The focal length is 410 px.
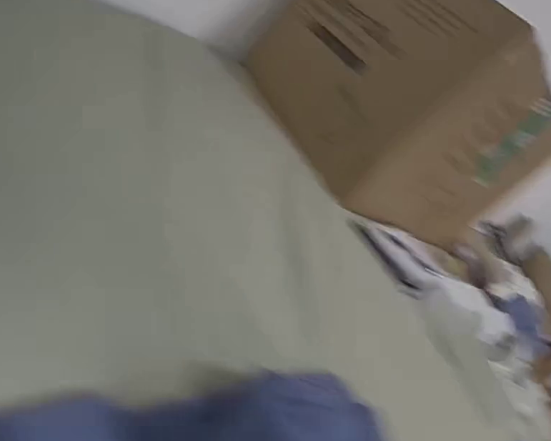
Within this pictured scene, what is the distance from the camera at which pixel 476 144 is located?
2.545 feet

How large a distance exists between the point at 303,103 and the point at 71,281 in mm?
730

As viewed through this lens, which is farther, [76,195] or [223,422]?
[76,195]

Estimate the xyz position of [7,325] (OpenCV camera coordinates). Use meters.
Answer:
(-0.178, 0.056, 0.226)

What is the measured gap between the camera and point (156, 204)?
0.416m

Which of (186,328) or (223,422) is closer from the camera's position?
(223,422)

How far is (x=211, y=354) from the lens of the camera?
1.038 feet

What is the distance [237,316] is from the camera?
369 millimetres

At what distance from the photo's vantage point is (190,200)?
18.15 inches

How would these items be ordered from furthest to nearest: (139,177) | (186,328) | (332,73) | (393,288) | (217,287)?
(332,73) > (393,288) > (139,177) > (217,287) > (186,328)

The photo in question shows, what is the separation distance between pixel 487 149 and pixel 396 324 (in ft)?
1.551

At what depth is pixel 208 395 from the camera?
28.3 cm

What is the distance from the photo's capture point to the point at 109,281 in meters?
0.307

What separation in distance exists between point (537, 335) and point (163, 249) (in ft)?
3.518

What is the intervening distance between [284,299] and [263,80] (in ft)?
2.449

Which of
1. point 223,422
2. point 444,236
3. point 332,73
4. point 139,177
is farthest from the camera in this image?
point 444,236

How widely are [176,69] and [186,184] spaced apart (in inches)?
15.05

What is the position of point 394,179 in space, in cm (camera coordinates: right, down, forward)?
(22.9, -8.6, 77.7)

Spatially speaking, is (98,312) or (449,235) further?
(449,235)

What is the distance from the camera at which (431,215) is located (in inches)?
37.09

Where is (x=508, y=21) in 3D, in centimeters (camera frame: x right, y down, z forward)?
(38.9, -38.3, 60.7)

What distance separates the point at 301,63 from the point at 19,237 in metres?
0.804

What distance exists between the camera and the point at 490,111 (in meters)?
0.705
